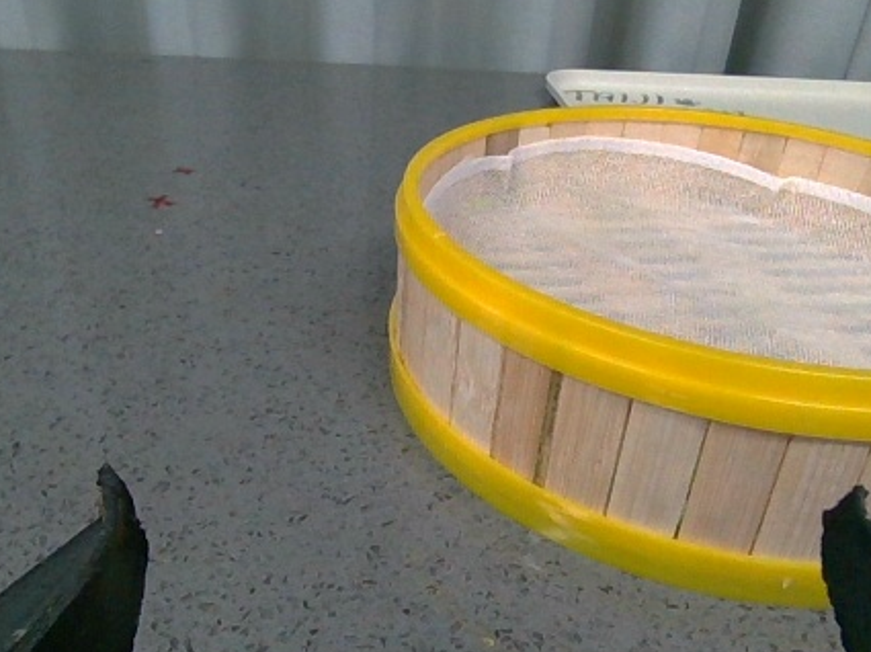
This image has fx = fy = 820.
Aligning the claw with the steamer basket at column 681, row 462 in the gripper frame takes 6 centimetres right and 5 centimetres down.
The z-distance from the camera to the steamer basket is 19 centimetres.
